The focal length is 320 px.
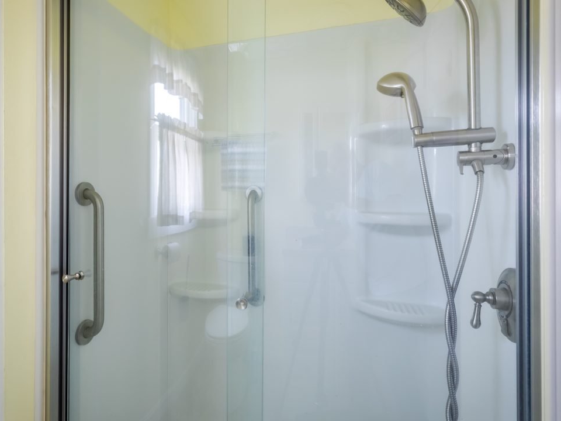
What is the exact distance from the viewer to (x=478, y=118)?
2.72 ft

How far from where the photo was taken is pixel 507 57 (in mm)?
758

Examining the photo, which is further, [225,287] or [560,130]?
[225,287]

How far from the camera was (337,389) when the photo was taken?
1.09m

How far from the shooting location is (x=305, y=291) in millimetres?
1119

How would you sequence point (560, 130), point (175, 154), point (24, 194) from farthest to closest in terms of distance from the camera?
point (175, 154) > point (24, 194) > point (560, 130)

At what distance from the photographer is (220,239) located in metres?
1.10

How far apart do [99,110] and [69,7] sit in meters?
0.30

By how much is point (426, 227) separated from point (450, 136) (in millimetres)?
273

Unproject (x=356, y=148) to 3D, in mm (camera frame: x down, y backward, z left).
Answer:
(-198, -1055, -235)

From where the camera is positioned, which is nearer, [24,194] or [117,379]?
[24,194]

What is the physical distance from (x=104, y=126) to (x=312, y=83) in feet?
2.37

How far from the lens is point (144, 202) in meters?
1.16

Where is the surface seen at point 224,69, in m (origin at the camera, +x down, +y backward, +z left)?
(-0.48, -1.08, 0.19)

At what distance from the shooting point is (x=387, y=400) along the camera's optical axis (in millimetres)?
1061

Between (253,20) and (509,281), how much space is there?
1.00 meters

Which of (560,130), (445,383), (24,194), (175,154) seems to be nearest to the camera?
(560,130)

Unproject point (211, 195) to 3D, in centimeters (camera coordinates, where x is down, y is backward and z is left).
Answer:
(-5, -111, 25)

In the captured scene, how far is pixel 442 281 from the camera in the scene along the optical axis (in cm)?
97

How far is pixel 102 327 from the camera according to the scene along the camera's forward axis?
1.01 meters

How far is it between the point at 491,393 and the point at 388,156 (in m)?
0.68

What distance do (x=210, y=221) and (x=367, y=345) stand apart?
659 mm

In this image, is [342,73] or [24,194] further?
[342,73]
